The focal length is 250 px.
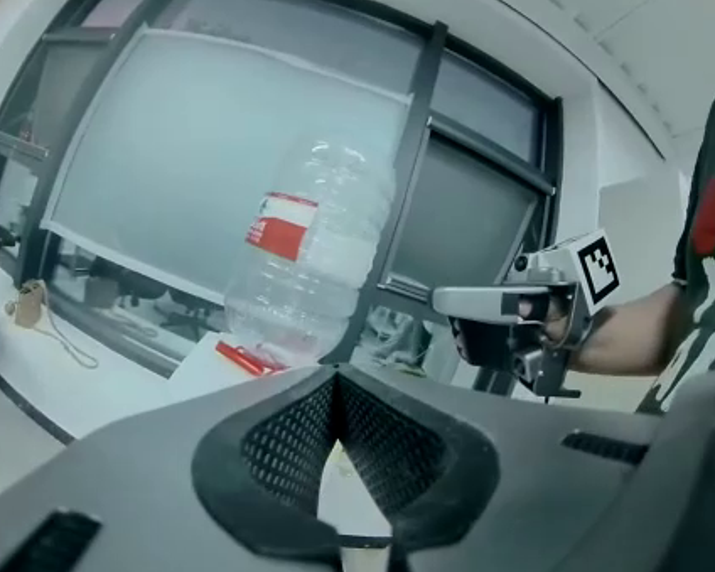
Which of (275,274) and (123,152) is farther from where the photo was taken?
(123,152)

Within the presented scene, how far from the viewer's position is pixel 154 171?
2.764ft

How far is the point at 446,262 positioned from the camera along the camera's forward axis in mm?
1239

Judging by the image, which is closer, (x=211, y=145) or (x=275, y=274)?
(x=275, y=274)

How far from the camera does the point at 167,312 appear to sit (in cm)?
98.6

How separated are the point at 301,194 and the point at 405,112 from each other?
0.984 meters

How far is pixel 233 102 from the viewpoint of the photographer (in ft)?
2.865

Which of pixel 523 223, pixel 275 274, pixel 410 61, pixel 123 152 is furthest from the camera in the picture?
pixel 523 223

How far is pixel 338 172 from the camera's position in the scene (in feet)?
1.311

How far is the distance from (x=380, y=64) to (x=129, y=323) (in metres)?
1.786

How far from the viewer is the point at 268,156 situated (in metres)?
0.941

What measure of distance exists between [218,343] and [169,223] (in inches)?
31.81

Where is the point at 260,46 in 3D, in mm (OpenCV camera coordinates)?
(-452, -1161, 857)

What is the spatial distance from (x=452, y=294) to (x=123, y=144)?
1452 millimetres

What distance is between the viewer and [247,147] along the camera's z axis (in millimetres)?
917

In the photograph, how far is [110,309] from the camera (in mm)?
927

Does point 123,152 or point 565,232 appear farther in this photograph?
point 565,232

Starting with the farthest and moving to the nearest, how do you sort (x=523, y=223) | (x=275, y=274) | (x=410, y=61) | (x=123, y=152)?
1. (x=523, y=223)
2. (x=410, y=61)
3. (x=123, y=152)
4. (x=275, y=274)

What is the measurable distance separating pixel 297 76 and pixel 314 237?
1.043 metres

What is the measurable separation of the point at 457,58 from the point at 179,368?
181.9 centimetres

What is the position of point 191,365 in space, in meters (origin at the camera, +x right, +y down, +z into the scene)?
(-0.266, 0.138, 0.364)

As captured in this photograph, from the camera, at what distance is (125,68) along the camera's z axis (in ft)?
2.313

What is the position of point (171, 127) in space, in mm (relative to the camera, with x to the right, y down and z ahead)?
(-837, -699, 828)
